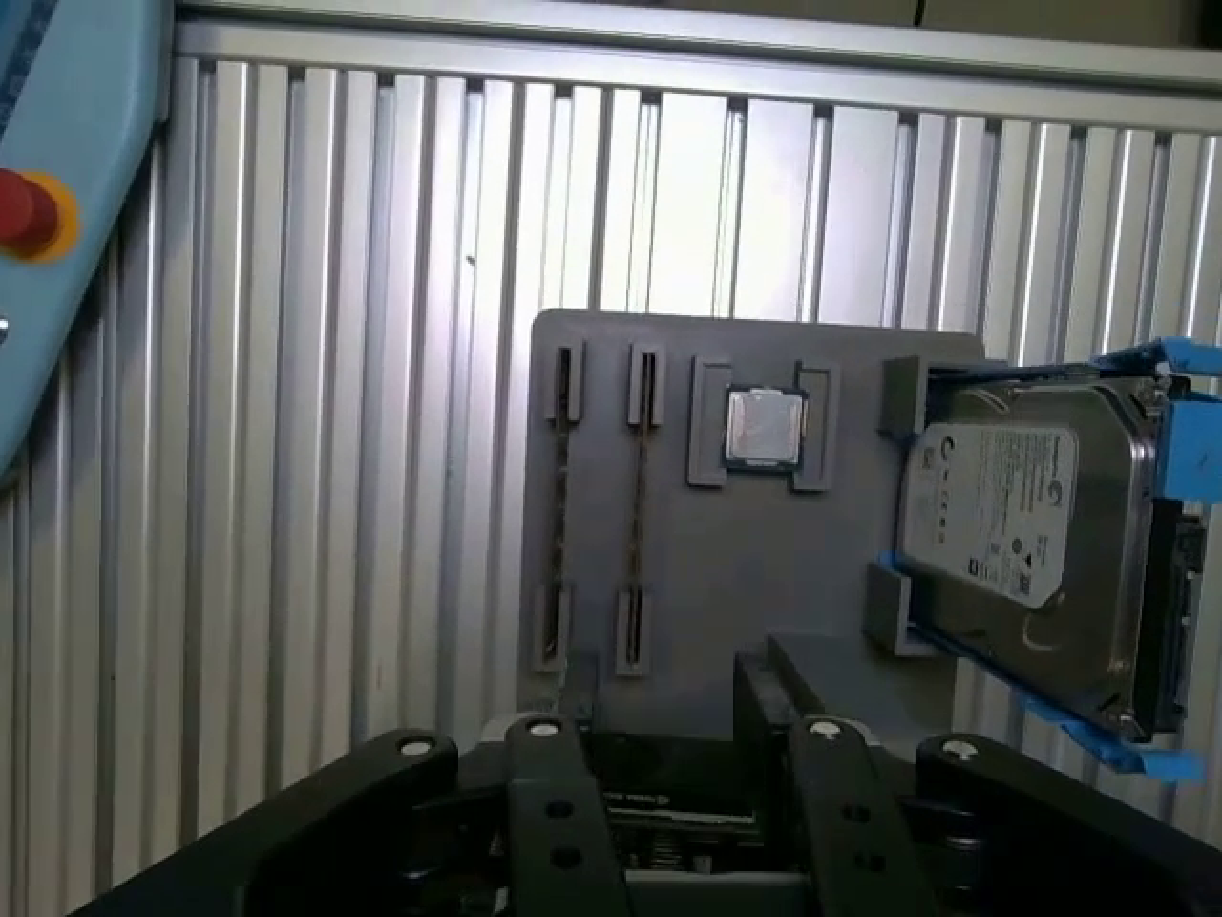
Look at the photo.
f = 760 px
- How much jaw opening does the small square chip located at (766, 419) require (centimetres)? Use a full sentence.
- The small square chip located at (766, 419) is approximately 3.3 centimetres in width.
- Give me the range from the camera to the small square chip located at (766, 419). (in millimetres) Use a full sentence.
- Along the camera's viewing axis, the small square chip located at (766, 419) is 330 millimetres out.
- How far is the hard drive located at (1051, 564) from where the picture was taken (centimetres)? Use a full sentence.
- The camera is separated from the hard drive located at (1051, 564) by 23.3 centimetres.
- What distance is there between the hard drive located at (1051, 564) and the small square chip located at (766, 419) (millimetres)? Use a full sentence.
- The distance from the hard drive located at (1051, 564) to the small square chip located at (766, 419) is 130 millimetres.
